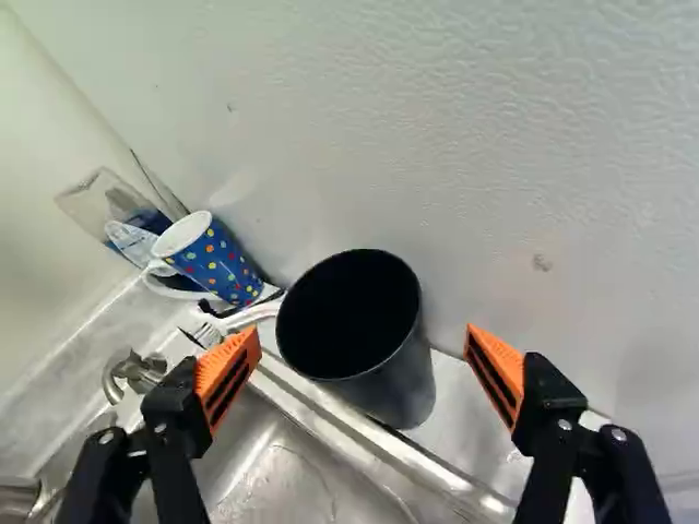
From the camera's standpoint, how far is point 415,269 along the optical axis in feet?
0.67

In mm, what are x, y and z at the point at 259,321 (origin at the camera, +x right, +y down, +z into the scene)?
(-153, 76, 397)

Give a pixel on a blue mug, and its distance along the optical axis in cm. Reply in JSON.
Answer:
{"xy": [226, 263], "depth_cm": 37.1}

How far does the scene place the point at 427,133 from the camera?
0.12 meters

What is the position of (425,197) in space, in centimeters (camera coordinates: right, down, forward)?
(3.7, -4.2, 14.7)

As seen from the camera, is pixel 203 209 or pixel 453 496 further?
pixel 203 209

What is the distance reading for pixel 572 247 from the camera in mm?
121

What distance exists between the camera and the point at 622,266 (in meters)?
0.12

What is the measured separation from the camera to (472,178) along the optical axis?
0.405 ft

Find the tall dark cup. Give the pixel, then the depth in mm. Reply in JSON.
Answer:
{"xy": [401, 377], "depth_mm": 146}

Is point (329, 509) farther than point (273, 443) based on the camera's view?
No

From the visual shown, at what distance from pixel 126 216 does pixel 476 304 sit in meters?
0.44

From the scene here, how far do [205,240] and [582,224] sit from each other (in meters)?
0.37

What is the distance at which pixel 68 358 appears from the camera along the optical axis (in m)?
0.37

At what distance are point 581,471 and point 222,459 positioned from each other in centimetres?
52.0

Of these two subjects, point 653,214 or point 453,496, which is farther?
point 453,496

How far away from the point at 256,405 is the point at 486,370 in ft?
1.38

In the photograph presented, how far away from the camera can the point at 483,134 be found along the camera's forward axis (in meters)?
0.11

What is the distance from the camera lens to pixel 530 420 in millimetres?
111
